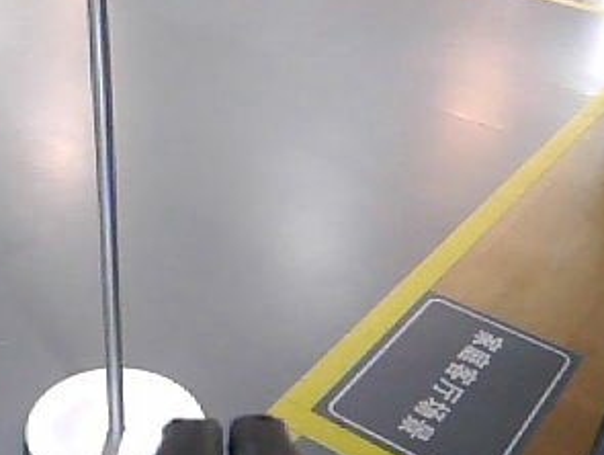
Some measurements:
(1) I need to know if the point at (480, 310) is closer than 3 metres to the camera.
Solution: yes
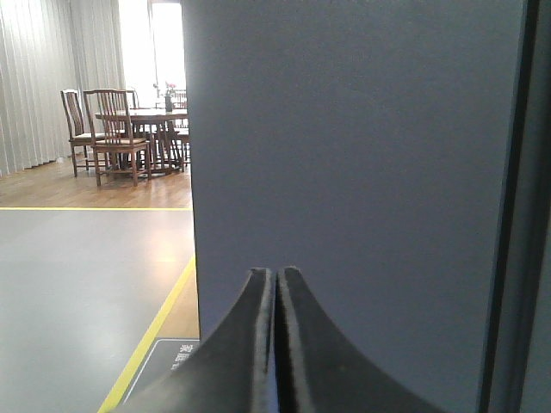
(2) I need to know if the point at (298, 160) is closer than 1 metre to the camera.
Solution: yes
